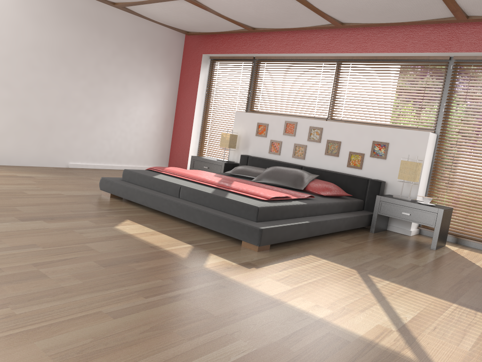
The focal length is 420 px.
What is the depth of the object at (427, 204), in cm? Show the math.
Opposite edges: (417, 201), (435, 205)
Real span ≈ 19.9 cm
Span in pixels = sqrt((435 - 417)^2 + (205 - 201)^2) = 18 px
Distance = focal length * real span / span in pixels = 420 * 19.9 / 18 = 464.3 cm
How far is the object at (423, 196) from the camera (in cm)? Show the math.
Opposite edges: (416, 198), (433, 197)
Real span ≈ 17.4 cm
Span in pixels = sqrt((433 - 416)^2 + (198 - 197)^2) = 17 px
Distance = focal length * real span / span in pixels = 420 * 17.4 / 17 = 429.9 cm
